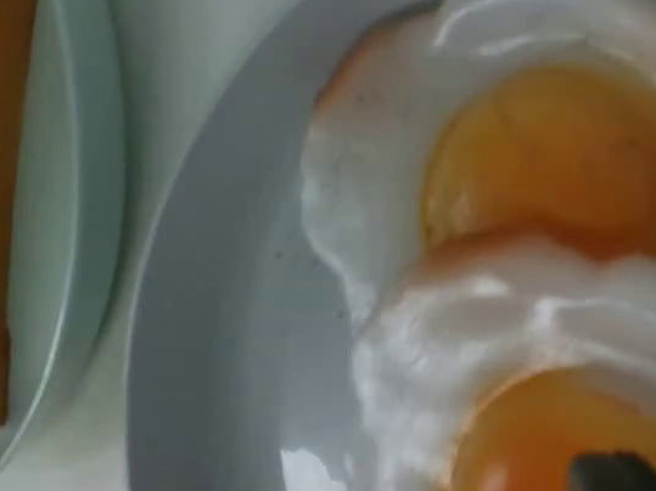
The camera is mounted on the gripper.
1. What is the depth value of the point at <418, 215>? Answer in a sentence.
The point at <418, 215> has a depth from the camera of 163 mm.
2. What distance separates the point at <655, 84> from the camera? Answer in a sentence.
Seen from the camera, the point at <655, 84> lies at a depth of 141 mm.
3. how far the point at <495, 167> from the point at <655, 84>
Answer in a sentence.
Going straight from the point at <495, 167> to the point at <655, 84> covers 24 mm.
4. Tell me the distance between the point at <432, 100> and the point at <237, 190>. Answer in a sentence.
distance from the point at <432, 100> to the point at <237, 190> is roughly 38 mm
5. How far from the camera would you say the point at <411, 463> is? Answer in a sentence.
The point at <411, 463> lies at roughly 157 mm from the camera.
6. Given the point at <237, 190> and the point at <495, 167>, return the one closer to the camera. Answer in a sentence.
From the camera's viewpoint, the closer of the point at <237, 190> and the point at <495, 167> is the point at <495, 167>.
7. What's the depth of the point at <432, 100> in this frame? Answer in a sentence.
Along the camera's viewing axis, the point at <432, 100> is 159 mm out.
